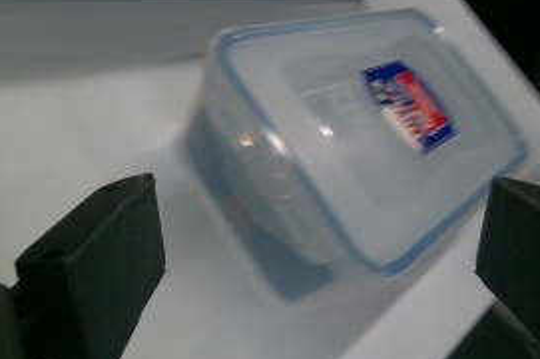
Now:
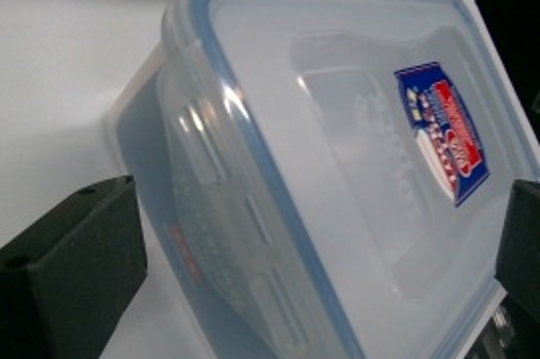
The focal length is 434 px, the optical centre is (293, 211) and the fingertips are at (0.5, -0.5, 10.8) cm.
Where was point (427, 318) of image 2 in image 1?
[406, 224]
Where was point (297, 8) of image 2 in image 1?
[285, 44]
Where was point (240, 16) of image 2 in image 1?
[247, 55]
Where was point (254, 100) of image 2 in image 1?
[262, 102]
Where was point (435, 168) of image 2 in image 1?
[398, 130]
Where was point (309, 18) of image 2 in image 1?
[294, 49]
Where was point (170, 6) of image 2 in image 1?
[205, 60]
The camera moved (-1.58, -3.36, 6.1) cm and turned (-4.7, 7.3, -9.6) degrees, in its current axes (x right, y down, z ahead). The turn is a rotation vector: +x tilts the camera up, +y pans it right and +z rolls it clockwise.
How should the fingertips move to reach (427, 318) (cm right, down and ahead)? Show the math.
In image 1: (406, 224)
Lens distortion: small
Without the rotation = (406, 224) rotated by (4.7, -7.3, 9.6) degrees = (348, 202)
Disparity in y = 202 - 318 = -116 px
Pixels from centre = 202 - 211 = -9 px
Depth = (focal length × move down - pixels from centre × move ahead) / disparity = (434 × (-3.36) - (-9) × 6.1) / (-116) = (-1458.24 - (-54.9)) / (-116) = -1403.34 / (-116) = 12.1 cm
Right of the camera = (x - centre x) × depth / focal length = (427 - 293) × 12.1 / 434 = 3.7 cm
Down from the camera = (y - centre y) × depth / focal length = (318 - 211) × 12.1 / 434 = 3.0 cm
From the fingertips = (right, down, depth) - fingertips = (3.7, 3.0, 12.1) - (0.5, -0.5, 10.8) = (3.2, 3.5, 1.3) cm
Between the fingers? no
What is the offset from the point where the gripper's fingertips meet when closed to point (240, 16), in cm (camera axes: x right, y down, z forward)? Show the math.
In image 1: (247, 55)
Lens distortion: small
Without the rotation = (247, 55) rotated by (4.7, -7.3, 9.6) degrees = (219, 0)
Disparity in x = 219 - 240 = -21 px
Pixels from centre = 219 - 293 = -74 px
Depth = (focal length × move right - pixels from centre × move ahead) / disparity = (434 × (-1.58) - (-74) × 6.1) / (-21) = (-685.72 - (-451.4)) / (-21) = -234.32 / (-21) = 11.2 cm
Right of the camera = (x - centre x) × depth / focal length = (240 - 293) × 11.2 / 434 = -1.4 cm
Down from the camera = (y - centre y) × depth / focal length = (16 - 211) × 11.2 / 434 = -5.0 cm
From the fingertips = (right, down, depth) - fingertips = (-1.4, -5.0, 11.2) - (0.5, -0.5, 10.8) = (-1.9, -4.5, 0.4) cm
Between the fingers? no
